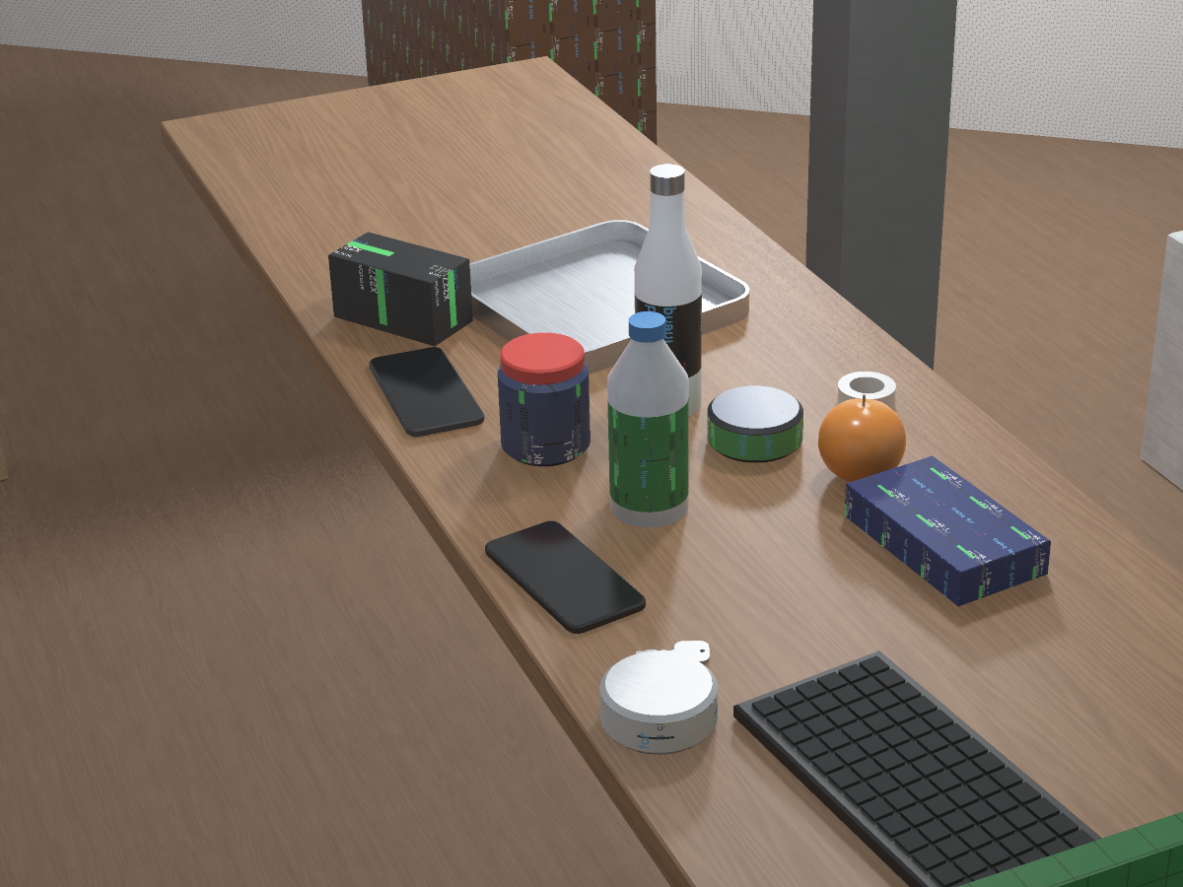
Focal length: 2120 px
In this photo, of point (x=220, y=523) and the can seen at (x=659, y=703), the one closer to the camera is the can seen at (x=659, y=703).
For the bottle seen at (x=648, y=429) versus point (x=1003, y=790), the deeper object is the bottle seen at (x=648, y=429).
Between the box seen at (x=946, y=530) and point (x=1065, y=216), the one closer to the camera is the box seen at (x=946, y=530).
